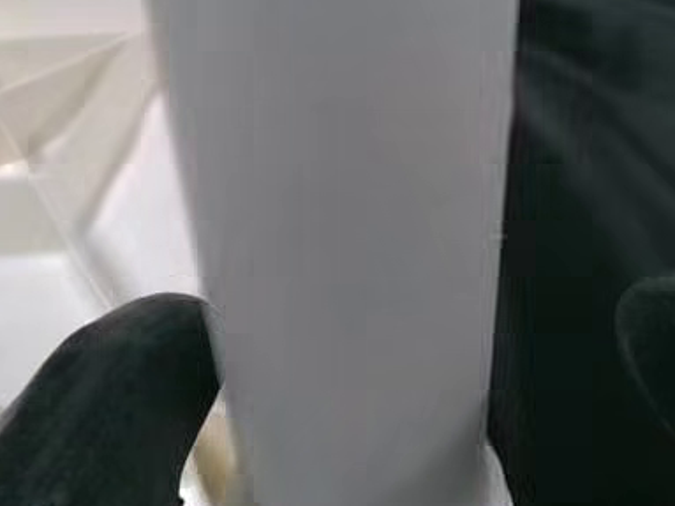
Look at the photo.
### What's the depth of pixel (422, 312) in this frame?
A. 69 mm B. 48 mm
A

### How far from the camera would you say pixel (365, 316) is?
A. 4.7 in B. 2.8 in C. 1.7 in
B

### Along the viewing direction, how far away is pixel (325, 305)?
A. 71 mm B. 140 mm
A

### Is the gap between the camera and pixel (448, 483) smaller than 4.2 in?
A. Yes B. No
A

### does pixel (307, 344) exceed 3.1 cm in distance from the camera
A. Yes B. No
A

